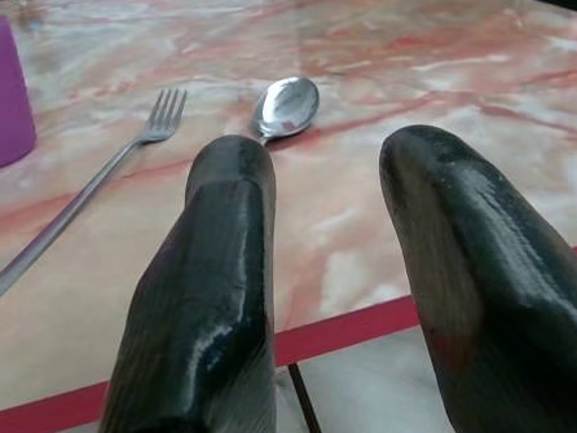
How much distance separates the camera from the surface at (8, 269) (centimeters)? Its depth is about 23.5 cm.
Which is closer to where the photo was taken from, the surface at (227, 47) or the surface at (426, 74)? The surface at (426, 74), I think.
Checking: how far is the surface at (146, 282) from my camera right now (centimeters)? About 6.9 cm from the camera.
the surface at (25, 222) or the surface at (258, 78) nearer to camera The surface at (25, 222), I think.
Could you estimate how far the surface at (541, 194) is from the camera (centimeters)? Around 24.4 cm.
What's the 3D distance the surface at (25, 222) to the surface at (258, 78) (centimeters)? Around 21.2 cm, point to point.
